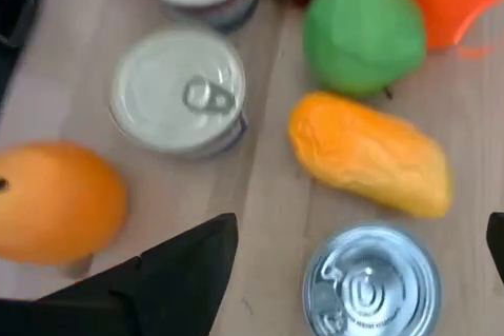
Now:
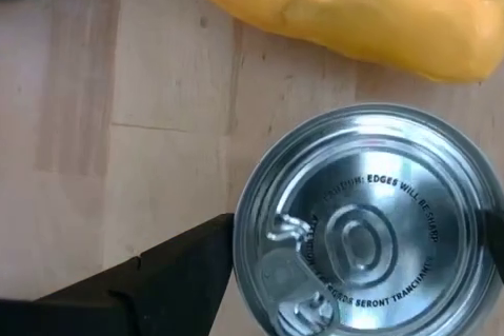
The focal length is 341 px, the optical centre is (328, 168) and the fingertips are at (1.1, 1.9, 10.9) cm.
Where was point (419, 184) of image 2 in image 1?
[396, 264]
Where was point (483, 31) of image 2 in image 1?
[436, 198]
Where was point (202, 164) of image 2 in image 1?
[289, 250]
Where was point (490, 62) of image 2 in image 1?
[443, 210]
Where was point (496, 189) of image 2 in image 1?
[437, 272]
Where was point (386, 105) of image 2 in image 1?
[383, 225]
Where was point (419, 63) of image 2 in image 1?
[407, 209]
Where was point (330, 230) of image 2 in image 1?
[351, 281]
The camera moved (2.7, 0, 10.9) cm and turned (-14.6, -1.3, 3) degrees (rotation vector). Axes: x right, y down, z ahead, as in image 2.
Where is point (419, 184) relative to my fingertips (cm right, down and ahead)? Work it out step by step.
Same point in image 1: (396, 264)
Lens distortion: too large to triangulate
Depth ≈ 10.2 cm
Right of the camera = (x - centre x) * depth / focal length = (419 - 328) * 10.2 / 341 = 2.7 cm
Down from the camera = (y - centre y) * depth / focal length = (184 - 168) * 10.2 / 341 = 0.5 cm
Offset = (right, down, depth) - fingertips = (2.7, 0.5, 10.2) - (1.1, 1.9, 10.9) = (1.6, -1.4, -0.7) cm
Is that point where the fingertips would close? maybe
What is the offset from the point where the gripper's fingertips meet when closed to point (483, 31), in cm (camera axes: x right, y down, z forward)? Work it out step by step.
Same point in image 1: (436, 198)
Lens distortion: small
Without the rotation = (436, 198) rotated by (14.6, 1.3, -3) degrees = (445, 104)
Disparity in y = 104 - 31 = 73 px
Pixels from centre = 104 - 168 = -64 px
Depth = (focal length * move down - pixels from centre * move ahead) / disparity = (341 * 0 - (-64) * 10.9) / 73 = (0 - (-697.6)) / 73 = 697.6 / 73 = 9.6 cm
Right of the camera = (x - centre x) * depth / focal length = (483 - 328) * 9.6 / 341 = 4.4 cm
Down from the camera = (y - centre y) * depth / focal length = (31 - 168) * 9.6 / 341 = -3.9 cm
Offset = (right, down, depth) - fingertips = (4.4, -3.9, 9.6) - (1.1, 1.9, 10.9) = (3.3, -5.8, -1.3) cm
Is that point where the fingertips would close? no
